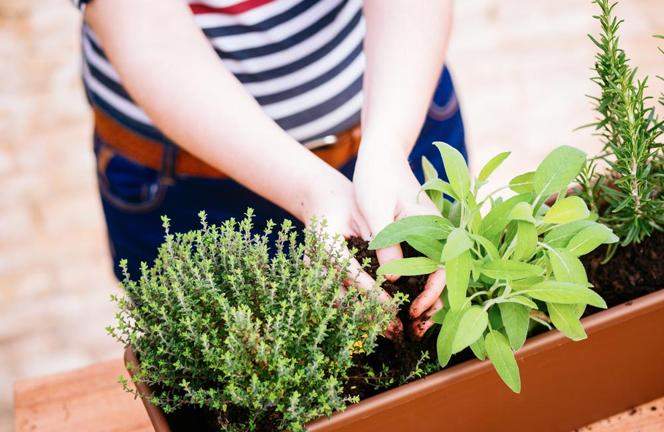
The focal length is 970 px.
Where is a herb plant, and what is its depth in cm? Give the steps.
Position in the image: (248, 324)
Endpoints: (117, 316), (382, 330)
Span in pixels = sqrt((382 - 117)^2 + (330 - 316)^2) = 265 px
True span ≈ 19.6 cm
Distance = focal length * true span / span in pixels = 970 * 19.6 / 265 = 71.7 cm
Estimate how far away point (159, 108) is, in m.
0.89
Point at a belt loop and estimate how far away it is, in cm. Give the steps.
Position in the image: (168, 162)
Endpoints: (167, 184), (169, 140)
Span in pixels = sqrt((169 - 167)^2 + (184 - 140)^2) = 44 px
True span ≈ 4.6 cm
Distance = focal length * true span / span in pixels = 970 * 4.6 / 44 = 101.4 cm
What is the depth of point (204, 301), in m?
0.72
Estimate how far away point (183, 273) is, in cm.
73.0
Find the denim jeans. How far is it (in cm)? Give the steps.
Position in the image: (222, 196)
Endpoints: (107, 217), (461, 127)
Span in pixels = sqrt((461 - 107)^2 + (217 - 127)^2) = 365 px
True span ≈ 40.2 cm
Distance = focal length * true span / span in pixels = 970 * 40.2 / 365 = 106.8 cm
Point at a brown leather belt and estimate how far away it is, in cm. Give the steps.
Position in the image: (194, 165)
Endpoints: (99, 137), (356, 153)
Span in pixels = sqrt((356 - 99)^2 + (153 - 137)^2) = 257 px
True span ≈ 27.7 cm
Distance = focal length * true span / span in pixels = 970 * 27.7 / 257 = 104.5 cm
